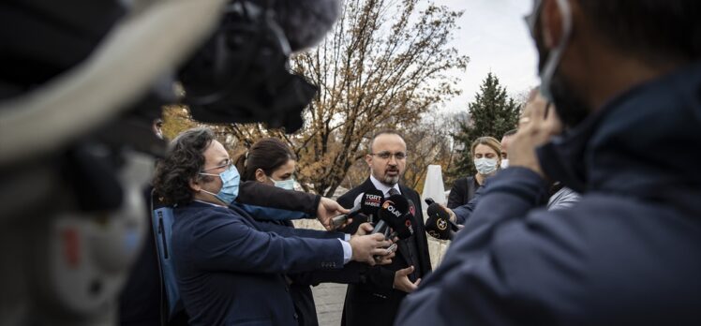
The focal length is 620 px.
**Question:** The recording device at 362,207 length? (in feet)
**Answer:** 0.7

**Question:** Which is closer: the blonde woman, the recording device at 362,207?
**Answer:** recording device

